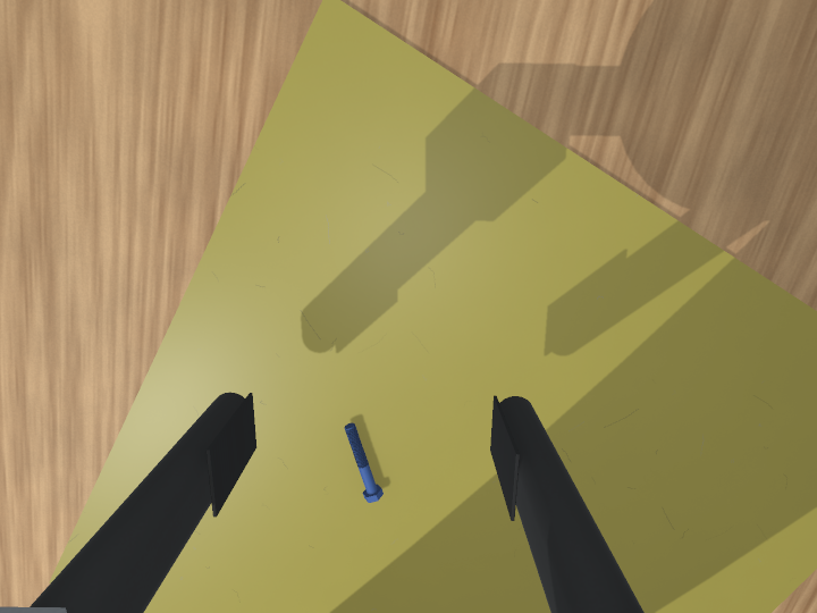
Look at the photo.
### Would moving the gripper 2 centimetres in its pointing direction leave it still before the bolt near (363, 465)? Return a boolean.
True

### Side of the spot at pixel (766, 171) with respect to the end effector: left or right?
The spot at pixel (766, 171)? right.

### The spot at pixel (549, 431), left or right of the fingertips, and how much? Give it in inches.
Estimate: 2.9 inches to the right.

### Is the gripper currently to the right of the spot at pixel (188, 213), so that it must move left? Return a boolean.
True

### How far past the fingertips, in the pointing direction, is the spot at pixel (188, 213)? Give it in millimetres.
I'd say 38 millimetres.

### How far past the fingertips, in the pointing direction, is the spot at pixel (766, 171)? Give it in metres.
About 0.037 metres along the axis.

